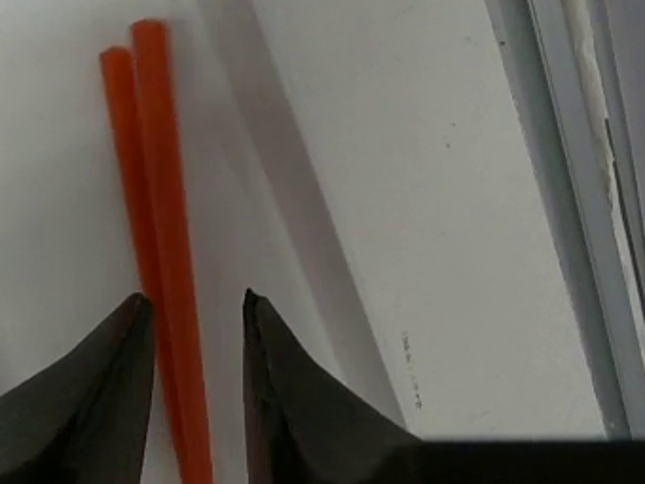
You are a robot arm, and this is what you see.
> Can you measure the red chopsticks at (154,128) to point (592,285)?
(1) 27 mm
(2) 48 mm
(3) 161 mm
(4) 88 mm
3
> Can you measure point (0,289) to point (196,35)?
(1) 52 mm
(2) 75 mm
2
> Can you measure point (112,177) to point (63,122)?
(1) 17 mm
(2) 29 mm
1
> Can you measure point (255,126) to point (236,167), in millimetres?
11 mm.
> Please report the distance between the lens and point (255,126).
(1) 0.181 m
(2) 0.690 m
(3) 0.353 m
1
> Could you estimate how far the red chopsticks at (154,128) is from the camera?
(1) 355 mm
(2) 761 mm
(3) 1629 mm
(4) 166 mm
4
